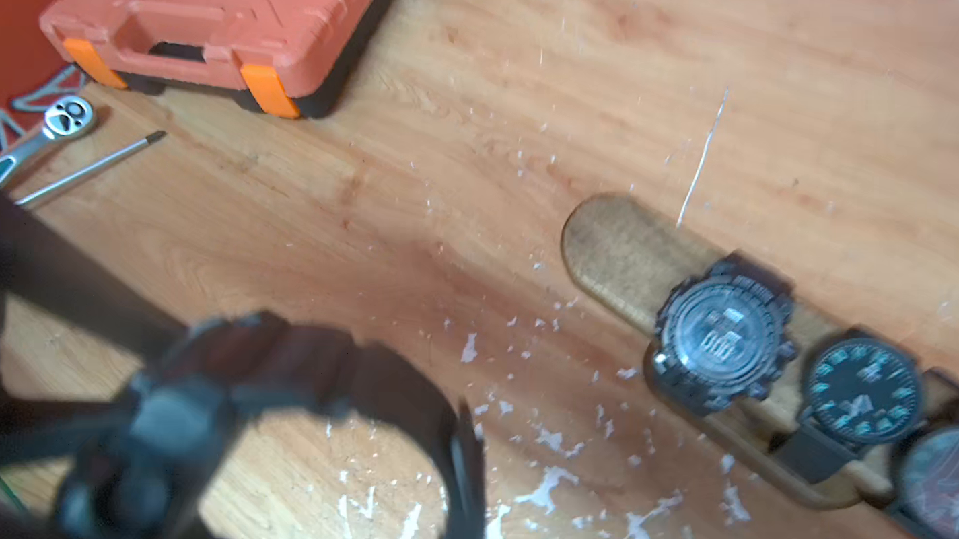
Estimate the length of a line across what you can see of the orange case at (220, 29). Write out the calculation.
Physical size ≈ 28.1 cm
Edge pixels: (42, 29), (376, 29)
Size in the image = 376 - 42 = 334 px
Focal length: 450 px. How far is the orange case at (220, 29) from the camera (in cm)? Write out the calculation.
Distance from the camera = focal length × physical size / size in the image = 450 × 28.1 / 334 = 37.9 cm
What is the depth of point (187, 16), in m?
0.372
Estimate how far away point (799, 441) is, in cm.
19.2
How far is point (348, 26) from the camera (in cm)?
38.5
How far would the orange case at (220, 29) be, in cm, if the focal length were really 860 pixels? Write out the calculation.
Distance from the camera = focal length × physical size / size in the image = 860 × 28.1 / 334 = 72.4 cm
